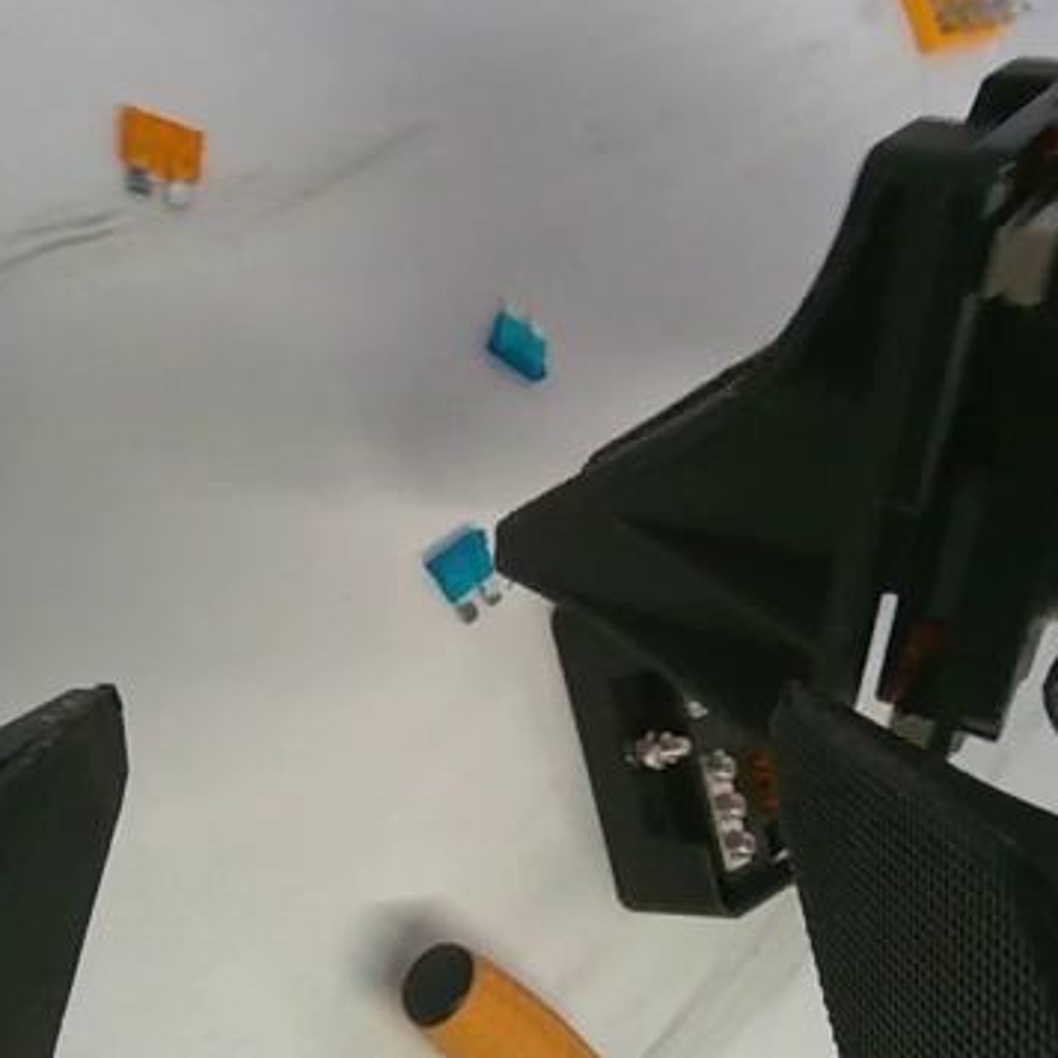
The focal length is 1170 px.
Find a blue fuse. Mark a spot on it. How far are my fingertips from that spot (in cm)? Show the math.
Where the fingertips would meet: pixel (397, 703), depth ≈ 15.0 cm
Blue fuse: pixel (462, 572), depth ≈ 29.0 cm
Forward = object depth − fingertip depth = 29.0 − 15.0 = 14.0 cm
Right of the fingertips ≈ 1.0 cm
Down from the fingertips ≈ -1.6 cm
Straight-line distance = √(forward² + right² + down²) = √(14.0² + 1.0² + (-1.6)²) = 14.1 cm
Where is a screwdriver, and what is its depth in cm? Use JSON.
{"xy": [468, 1005], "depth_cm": 24.0}
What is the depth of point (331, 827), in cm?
25.4
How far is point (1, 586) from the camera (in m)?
0.219
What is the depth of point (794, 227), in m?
0.424
